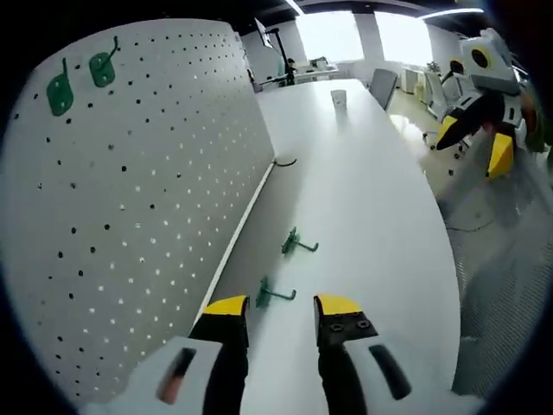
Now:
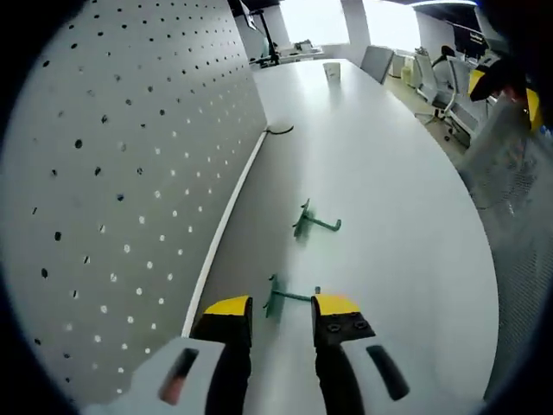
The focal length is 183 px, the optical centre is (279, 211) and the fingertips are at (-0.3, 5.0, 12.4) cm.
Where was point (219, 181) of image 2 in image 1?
[226, 213]
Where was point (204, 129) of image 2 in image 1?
[211, 156]
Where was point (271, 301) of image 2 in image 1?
[261, 298]
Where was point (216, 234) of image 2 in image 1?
[221, 263]
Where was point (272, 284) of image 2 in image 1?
[261, 284]
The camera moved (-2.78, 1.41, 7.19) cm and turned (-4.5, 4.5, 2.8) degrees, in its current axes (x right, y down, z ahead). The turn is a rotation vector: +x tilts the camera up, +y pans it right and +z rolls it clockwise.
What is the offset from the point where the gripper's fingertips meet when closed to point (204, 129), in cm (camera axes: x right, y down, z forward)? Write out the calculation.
Same point in image 1: (211, 156)
Lens distortion: too large to triangulate
Depth ≈ 17.6 cm
Right of the camera ≈ -8.3 cm
Down from the camera ≈ -9.1 cm
Offset = (right, down, depth) - fingertips = (-8.3, -9.1, 17.6) - (-0.3, 5.0, 12.4) = (-8.0, -14.1, 5.2) cm
If I closed now, would that point be between the fingertips? no
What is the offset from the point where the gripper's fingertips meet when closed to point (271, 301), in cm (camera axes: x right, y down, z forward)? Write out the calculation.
Same point in image 1: (261, 298)
Lens distortion: small
With the camera's turn undone = (261, 298) rotated by (4.5, -4.5, -2.8) degrees = (251, 283)
Shift in x = 251 - 271 = -20 px
Pixels from centre = 251 - 279 = -28 px
Depth = (focal length * move right - pixels from centre * move ahead) / shift = (183 * (-2.78) - (-28) * 7.19) / (-20) = (-508.74 - (-201.32)) / (-20) = -307.42 / (-20) = 15.4 cm
Right of the camera ≈ -0.7 cm
Down from the camera ≈ 8.3 cm
Offset = (right, down, depth) - fingertips = (-0.7, 8.3, 15.4) - (-0.3, 5.0, 12.4) = (-0.4, 3.3, 3.0) cm
If I closed now, would that point be between the fingertips? no
